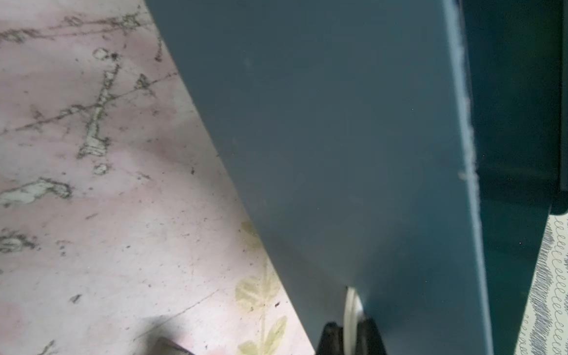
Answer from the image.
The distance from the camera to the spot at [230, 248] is 18.5 centimetres.
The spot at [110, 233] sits 14.5 centimetres from the camera.
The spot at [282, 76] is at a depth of 6.8 centimetres.
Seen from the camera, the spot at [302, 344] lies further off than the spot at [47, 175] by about 10.2 centimetres.
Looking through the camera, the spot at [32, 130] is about 12.7 centimetres away.
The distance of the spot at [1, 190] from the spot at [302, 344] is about 18.0 centimetres.
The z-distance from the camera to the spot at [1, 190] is 12.3 centimetres.
